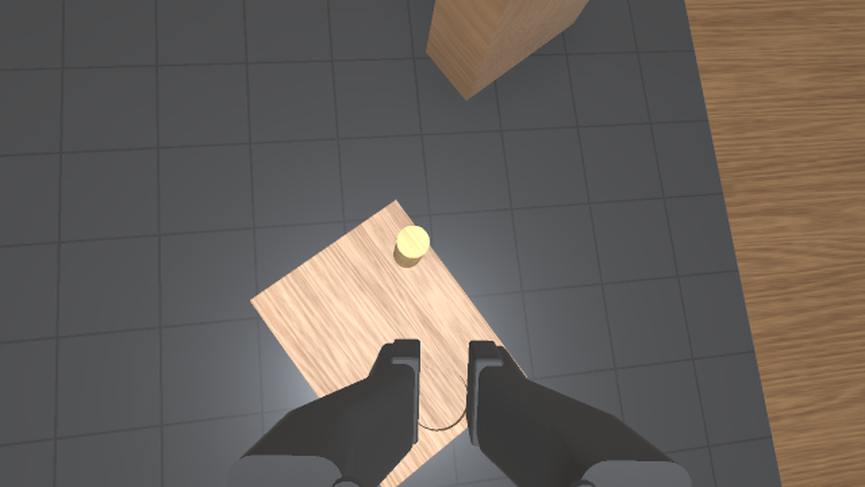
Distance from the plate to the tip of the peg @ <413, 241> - 0.048m
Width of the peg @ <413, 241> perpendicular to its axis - 0.018m
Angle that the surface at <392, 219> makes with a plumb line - 90°
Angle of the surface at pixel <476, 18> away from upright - 0°
